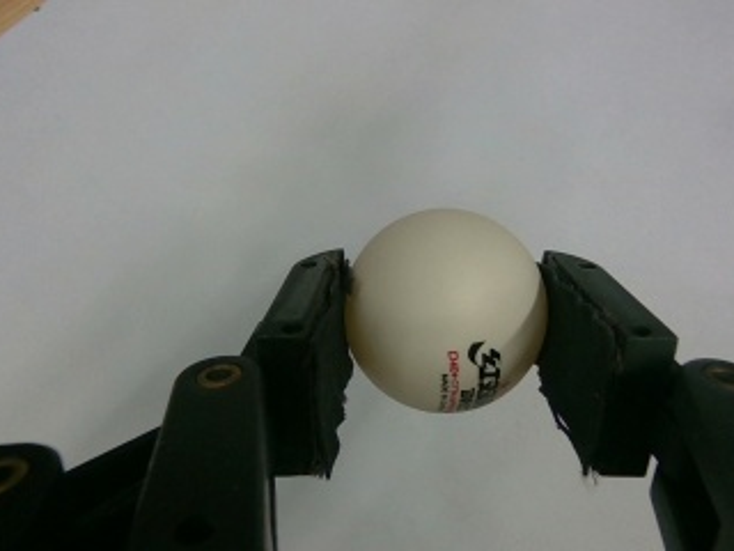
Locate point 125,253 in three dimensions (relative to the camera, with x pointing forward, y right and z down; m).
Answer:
(0.221, -0.104, -0.009)

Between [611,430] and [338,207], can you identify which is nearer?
[611,430]

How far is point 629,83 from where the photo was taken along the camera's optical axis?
0.233m

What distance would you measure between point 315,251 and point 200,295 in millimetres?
52

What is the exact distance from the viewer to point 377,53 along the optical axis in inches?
9.53

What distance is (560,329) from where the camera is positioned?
79 millimetres

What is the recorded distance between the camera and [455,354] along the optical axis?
7.5 cm

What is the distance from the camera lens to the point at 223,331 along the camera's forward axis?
21.2 cm

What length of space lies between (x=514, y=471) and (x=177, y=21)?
0.851ft

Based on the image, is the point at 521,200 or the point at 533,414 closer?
the point at 533,414

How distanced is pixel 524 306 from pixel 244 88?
204 mm

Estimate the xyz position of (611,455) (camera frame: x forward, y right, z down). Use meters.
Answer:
(0.065, 0.033, 0.024)

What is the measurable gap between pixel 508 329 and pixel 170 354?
0.557 feet

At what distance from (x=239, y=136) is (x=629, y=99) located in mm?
186

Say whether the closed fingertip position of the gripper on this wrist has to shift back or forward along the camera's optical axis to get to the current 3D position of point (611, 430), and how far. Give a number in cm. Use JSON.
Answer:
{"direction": "back", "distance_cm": 4.9}

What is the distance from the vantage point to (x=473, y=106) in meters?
0.233

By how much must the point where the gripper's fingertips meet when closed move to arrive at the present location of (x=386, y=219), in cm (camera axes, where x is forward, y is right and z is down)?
(10.8, -0.8, -3.2)

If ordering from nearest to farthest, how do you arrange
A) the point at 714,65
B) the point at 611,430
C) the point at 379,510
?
the point at 611,430 → the point at 379,510 → the point at 714,65

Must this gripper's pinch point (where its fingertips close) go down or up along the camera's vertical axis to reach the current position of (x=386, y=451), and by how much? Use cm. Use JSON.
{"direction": "down", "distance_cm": 6.2}

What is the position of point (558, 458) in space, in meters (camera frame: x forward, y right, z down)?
(0.194, 0.077, 0.073)

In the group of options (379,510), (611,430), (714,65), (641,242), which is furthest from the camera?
(714,65)

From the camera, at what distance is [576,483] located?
0.191 meters

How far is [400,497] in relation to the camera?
0.633 feet

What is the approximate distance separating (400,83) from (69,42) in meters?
0.162

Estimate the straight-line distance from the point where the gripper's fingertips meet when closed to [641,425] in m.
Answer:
0.054

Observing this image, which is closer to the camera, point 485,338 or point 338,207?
point 485,338

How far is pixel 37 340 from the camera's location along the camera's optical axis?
213 millimetres
